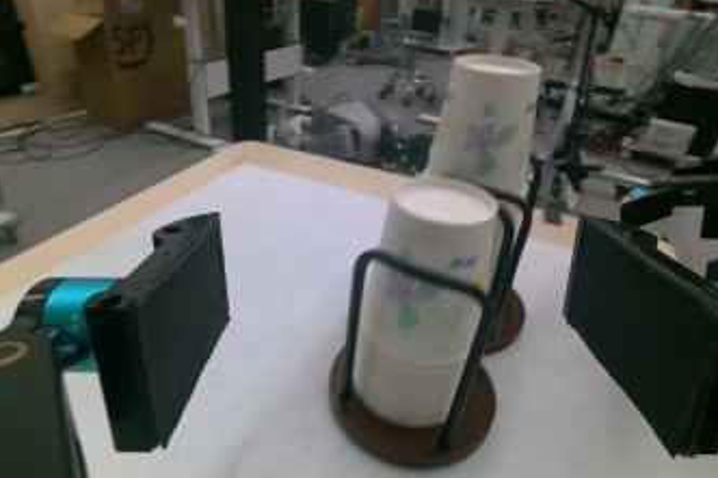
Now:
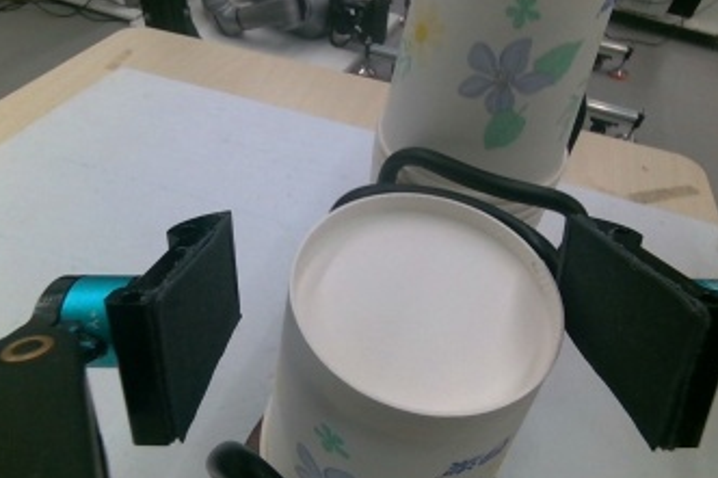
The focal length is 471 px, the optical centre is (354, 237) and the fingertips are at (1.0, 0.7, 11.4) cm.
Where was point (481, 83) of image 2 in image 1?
[473, 142]
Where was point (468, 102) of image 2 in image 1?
[468, 152]
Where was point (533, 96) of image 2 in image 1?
[498, 149]
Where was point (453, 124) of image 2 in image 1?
[461, 163]
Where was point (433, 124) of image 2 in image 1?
[453, 163]
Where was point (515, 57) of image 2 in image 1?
[488, 130]
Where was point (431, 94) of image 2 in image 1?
[451, 149]
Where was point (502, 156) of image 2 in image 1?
[487, 179]
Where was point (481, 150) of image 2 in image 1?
[476, 175]
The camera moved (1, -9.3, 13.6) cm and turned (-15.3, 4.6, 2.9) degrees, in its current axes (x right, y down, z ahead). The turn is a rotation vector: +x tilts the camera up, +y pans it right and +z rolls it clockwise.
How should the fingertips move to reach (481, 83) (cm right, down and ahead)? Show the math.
Same point in image 1: (473, 142)
Lens distortion: small
Without the rotation = (473, 142) rotated by (15.3, -4.6, -2.9) degrees = (434, -3)
Shift in y = -3 - 83 = -86 px
Pixels from centre = -3 - 237 = -240 px
Depth = (focal length · move down - pixels from centre · move ahead) / shift = (471 · (-9.3) - (-240) · 13.6) / (-86) = (-4380.3 - (-3264)) / (-86) = -1116.3 / (-86) = 13.0 cm
Right of the camera = (x - centre x) · depth / focal length = (481 - 354) · 13.0 / 471 = 3.5 cm
Down from the camera = (y - centre y) · depth / focal length = (83 - 237) · 13.0 / 471 = -4.3 cm
Offset = (right, down, depth) - fingertips = (3.5, -4.3, 13.0) - (1.0, 0.7, 11.4) = (2.5, -5.0, 1.6) cm
Would closing now pinch that exact spot? no
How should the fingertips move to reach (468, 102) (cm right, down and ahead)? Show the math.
Same point in image 1: (468, 152)
Lens distortion: small
Without the rotation = (468, 152) rotated by (15.3, -4.6, -2.9) degrees = (429, 9)
Shift in y = 9 - 102 = -93 px
Pixels from centre = 9 - 237 = -228 px
Depth = (focal length · move down - pixels from centre · move ahead) / shift = (471 · (-9.3) - (-228) · 13.6) / (-93) = (-4380.3 - (-3100.8)) / (-93) = -1279.5 / (-93) = 13.8 cm
Right of the camera = (x - centre x) · depth / focal length = (468 - 354) · 13.8 / 471 = 3.3 cm
Down from the camera = (y - centre y) · depth / focal length = (102 - 237) · 13.8 / 471 = -4.0 cm
Offset = (right, down, depth) - fingertips = (3.3, -4.0, 13.8) - (1.0, 0.7, 11.4) = (2.3, -4.7, 2.4) cm
Would closing now pinch that exact spot? no
